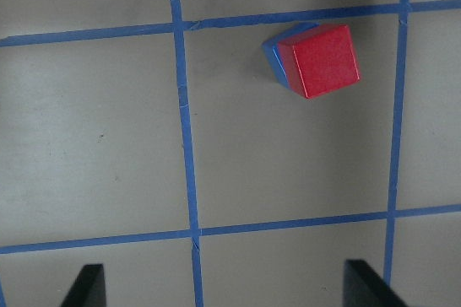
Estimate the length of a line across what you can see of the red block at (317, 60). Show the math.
Physical size ~ 5.8 cm
Opposite edges: (286, 71), (353, 49)
Size in the image = sqrt((353 - 286)**2 + (71 - 49)**2) = 71 px
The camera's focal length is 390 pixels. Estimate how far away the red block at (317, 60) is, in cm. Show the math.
Distance = focal length * physical size / size in the image = 390 * 5.8 / 71 = 31.9 cm
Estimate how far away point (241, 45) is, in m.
0.414
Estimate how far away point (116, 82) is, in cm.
41.9
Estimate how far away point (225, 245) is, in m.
0.476
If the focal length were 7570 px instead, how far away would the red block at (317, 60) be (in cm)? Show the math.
Distance = focal length * physical size / size in the image = 7570 * 5.8 / 71 = 618.4 cm
